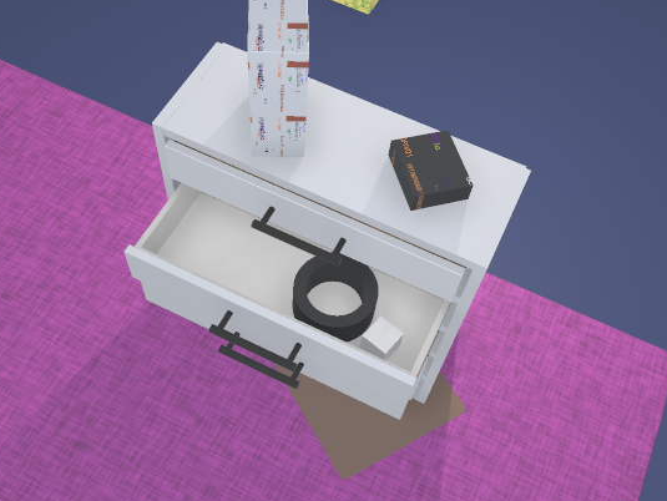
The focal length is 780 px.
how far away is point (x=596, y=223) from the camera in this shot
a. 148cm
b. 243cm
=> b. 243cm
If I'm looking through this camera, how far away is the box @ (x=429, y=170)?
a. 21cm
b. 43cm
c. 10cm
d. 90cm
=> d. 90cm
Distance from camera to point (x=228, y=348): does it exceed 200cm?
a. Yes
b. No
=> b. No
